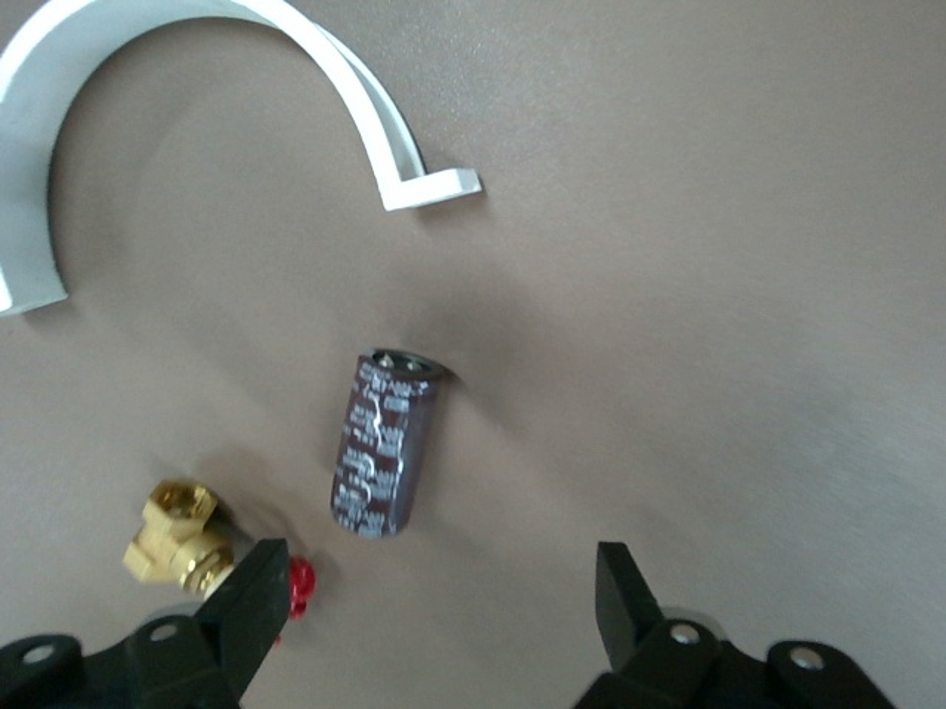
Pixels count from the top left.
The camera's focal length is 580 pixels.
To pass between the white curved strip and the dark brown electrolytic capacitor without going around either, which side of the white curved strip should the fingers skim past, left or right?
Right.
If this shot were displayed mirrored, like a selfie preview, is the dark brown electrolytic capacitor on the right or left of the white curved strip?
Left.
